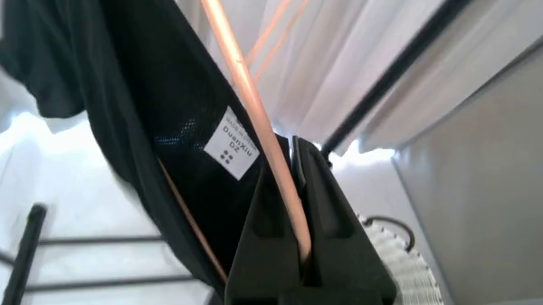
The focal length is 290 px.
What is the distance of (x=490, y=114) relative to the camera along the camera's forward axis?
1175mm

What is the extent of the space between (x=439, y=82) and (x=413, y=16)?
390 mm

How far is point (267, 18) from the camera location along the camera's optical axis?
0.845m

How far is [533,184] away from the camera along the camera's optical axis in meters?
1.030

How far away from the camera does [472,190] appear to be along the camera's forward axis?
1216 mm

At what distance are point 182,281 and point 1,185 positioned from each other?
699mm

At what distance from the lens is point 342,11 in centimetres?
85.2

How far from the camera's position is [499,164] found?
44.68 inches

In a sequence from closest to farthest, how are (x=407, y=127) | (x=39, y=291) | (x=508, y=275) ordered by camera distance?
(x=39, y=291)
(x=508, y=275)
(x=407, y=127)

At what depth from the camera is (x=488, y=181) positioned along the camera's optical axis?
116.6cm

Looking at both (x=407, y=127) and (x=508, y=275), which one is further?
(x=407, y=127)

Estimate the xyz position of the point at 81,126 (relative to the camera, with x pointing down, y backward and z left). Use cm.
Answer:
(-10.4, -113.4, 75.0)

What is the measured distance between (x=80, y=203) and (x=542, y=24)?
1.659m

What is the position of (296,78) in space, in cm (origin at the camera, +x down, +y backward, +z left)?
(-27.5, -109.3, -9.2)

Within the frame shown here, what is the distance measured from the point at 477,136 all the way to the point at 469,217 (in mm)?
341

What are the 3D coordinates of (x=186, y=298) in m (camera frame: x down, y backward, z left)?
(0.499, -0.984, 0.289)

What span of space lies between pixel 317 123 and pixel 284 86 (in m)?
0.305

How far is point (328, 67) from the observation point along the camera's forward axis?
1.037 m

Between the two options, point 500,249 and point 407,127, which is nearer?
point 500,249

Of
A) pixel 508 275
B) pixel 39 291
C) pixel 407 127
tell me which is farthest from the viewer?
pixel 407 127

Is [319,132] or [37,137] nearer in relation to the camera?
[37,137]

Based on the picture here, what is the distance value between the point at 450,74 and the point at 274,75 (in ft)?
2.209

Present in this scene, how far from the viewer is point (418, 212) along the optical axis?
143.7 cm
